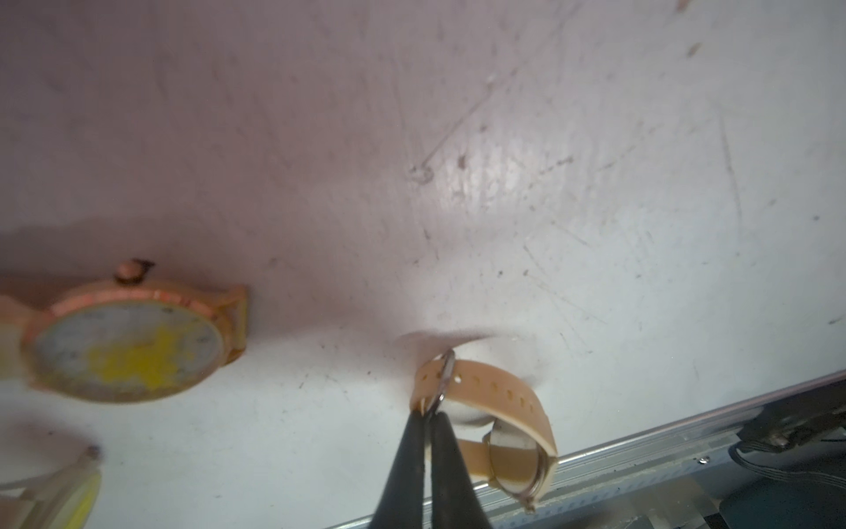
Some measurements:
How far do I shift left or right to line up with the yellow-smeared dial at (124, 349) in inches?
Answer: 2.4 inches to the left
